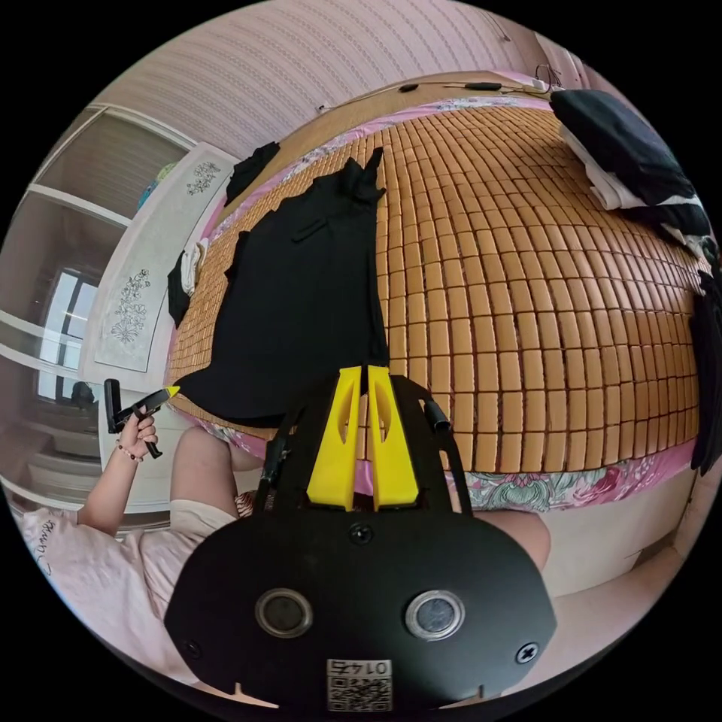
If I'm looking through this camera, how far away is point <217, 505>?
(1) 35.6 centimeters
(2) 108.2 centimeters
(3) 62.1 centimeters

1

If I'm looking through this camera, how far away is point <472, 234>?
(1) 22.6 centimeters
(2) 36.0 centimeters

1

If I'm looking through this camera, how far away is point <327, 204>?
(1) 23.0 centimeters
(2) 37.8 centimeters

2

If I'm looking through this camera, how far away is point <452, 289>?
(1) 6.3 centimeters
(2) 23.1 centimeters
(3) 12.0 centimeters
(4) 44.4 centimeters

2

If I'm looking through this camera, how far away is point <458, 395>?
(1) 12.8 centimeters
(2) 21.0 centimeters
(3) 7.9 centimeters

2

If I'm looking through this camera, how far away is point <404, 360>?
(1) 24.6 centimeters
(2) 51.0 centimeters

1

